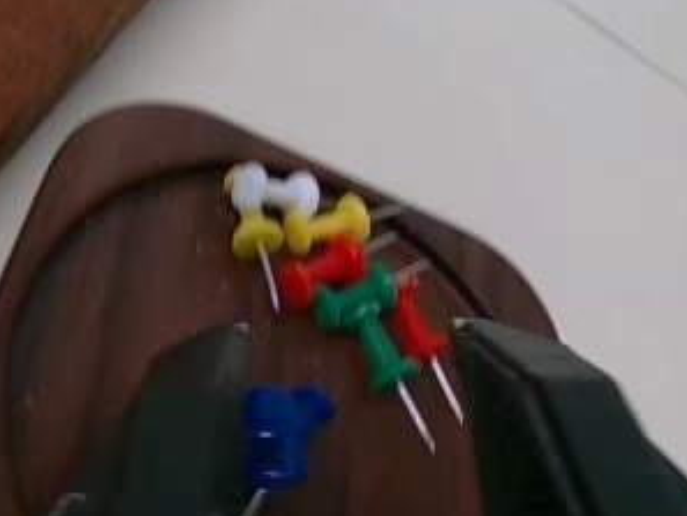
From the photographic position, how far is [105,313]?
129 millimetres

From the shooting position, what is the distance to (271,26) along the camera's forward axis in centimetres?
18.3

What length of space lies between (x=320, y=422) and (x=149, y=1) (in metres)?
0.085

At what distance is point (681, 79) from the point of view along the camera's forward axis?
0.263 m

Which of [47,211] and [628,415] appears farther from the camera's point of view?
[47,211]

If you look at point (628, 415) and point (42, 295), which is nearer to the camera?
point (628, 415)

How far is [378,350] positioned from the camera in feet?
0.492

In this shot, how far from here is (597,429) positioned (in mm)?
74

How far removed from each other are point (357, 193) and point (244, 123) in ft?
0.082

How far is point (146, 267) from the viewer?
0.138m

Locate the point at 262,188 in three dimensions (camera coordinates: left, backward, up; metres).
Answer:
(0.014, -0.152, 0.012)

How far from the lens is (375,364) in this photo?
0.150 m

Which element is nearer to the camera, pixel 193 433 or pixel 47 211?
pixel 193 433

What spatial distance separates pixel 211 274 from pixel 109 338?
23mm

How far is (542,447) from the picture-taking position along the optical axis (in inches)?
2.90

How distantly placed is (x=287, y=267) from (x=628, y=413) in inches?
3.20

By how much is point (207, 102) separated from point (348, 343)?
52 mm

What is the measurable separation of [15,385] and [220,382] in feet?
0.144

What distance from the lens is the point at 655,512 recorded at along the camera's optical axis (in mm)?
67

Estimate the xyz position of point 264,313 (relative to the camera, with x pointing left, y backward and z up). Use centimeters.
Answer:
(1.3, -14.6, -0.9)

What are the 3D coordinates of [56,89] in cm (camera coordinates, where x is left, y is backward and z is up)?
(4.5, -14.0, 2.7)
